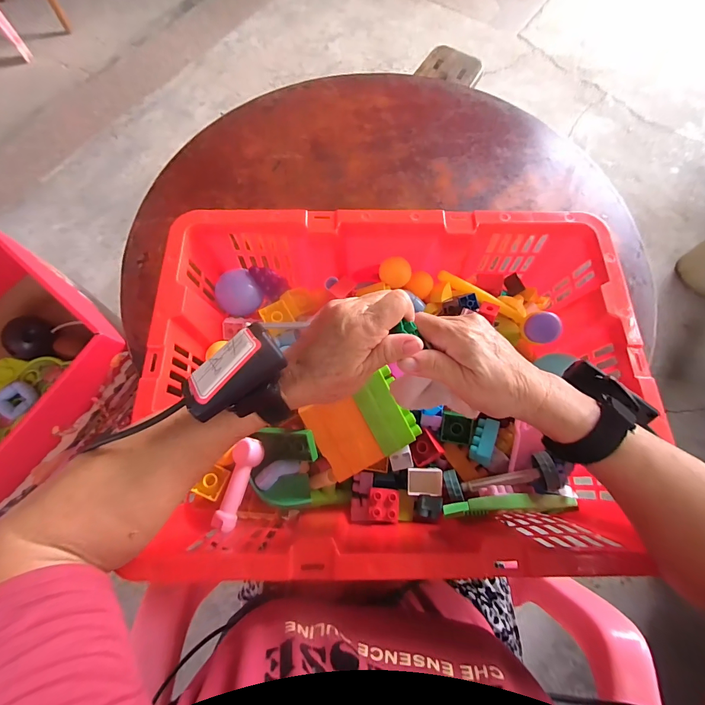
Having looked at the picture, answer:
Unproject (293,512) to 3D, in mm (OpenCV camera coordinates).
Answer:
(-64, 173, 385)

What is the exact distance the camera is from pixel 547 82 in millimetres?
1404

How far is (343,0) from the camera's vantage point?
1.523 metres

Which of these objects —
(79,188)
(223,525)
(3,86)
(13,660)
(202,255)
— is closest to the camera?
(13,660)

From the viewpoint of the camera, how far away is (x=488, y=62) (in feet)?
4.799

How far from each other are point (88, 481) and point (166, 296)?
0.608ft

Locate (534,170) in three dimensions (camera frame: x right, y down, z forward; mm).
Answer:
(315, -316, 617)

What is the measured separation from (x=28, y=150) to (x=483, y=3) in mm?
1917

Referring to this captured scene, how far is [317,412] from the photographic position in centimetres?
35.8

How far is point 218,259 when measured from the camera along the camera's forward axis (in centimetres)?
42.8

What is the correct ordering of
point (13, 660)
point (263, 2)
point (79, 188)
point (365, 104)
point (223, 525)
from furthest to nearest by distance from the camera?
point (263, 2) > point (79, 188) > point (365, 104) > point (223, 525) > point (13, 660)

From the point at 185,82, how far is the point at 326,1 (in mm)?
720

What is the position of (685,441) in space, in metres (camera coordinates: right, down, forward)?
(0.868, 0.232, 0.927)

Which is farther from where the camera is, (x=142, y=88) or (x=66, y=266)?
(x=142, y=88)

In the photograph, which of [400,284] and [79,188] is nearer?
[400,284]

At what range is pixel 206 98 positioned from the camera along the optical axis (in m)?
1.331

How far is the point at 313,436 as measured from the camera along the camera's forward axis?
0.359 metres

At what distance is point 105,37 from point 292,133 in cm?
146.0

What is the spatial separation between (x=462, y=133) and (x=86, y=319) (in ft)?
2.244

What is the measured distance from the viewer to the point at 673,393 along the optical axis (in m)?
0.992

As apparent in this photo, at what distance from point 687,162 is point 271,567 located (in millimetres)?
1795

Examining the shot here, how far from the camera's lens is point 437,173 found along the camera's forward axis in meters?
0.620

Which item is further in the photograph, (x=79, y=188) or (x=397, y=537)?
(x=79, y=188)
